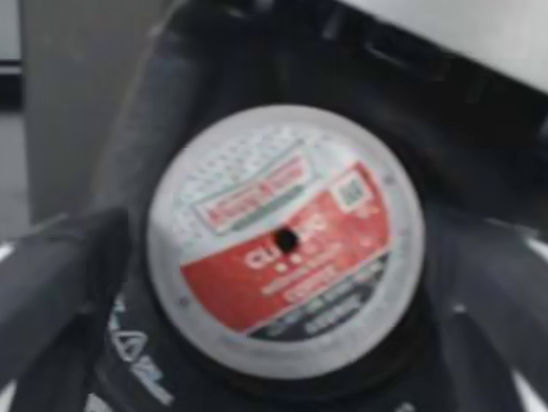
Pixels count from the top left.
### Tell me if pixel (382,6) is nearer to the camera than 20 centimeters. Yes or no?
yes

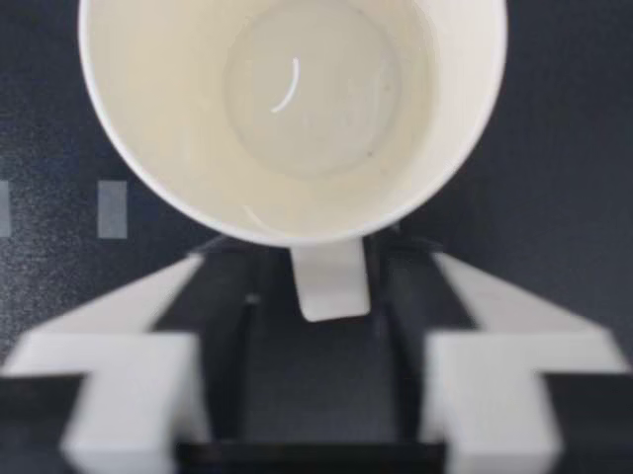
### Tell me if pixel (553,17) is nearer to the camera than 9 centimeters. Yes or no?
no

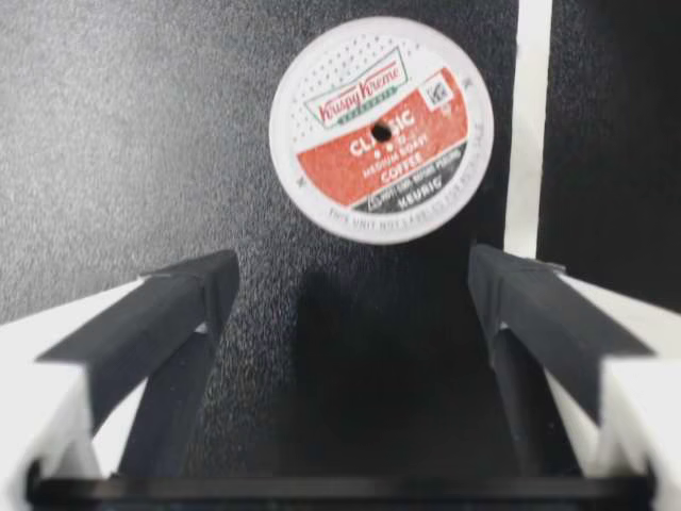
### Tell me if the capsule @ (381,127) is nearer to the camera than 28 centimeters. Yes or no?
yes

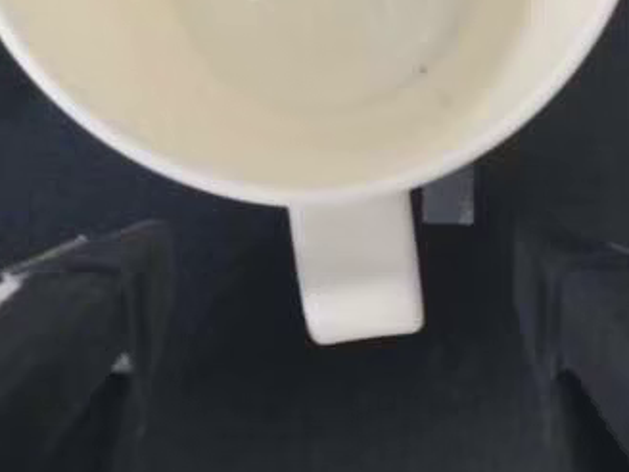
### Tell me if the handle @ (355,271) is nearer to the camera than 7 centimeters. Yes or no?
no

